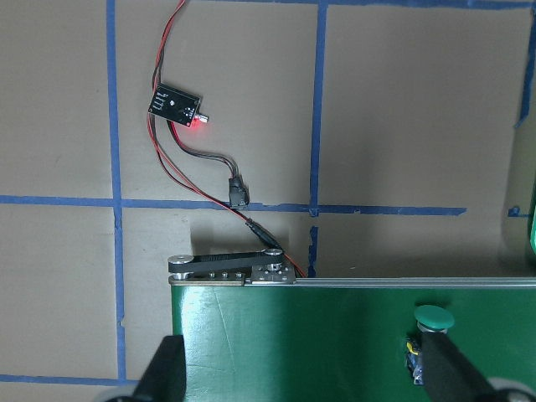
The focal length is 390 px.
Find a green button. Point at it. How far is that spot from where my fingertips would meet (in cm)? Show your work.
Where the fingertips would meet: pixel (300, 341), depth ~ 16.0 cm
Green button: pixel (434, 317), depth ~ 41.7 cm
Ahead = object depth - fingertip depth = 41.7 - 16.0 = 25.7 cm
Right of the fingertips ~ 16.4 cm
Down from the fingertips ~ 6.7 cm
Distance = sqrt(ahead**2 + right**2 + down**2) = sqrt(25.7**2 + 16.4**2 + 6.7**2) = 31.2 cm
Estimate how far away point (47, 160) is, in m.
0.470
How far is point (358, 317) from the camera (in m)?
0.420
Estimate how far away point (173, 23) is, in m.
0.446
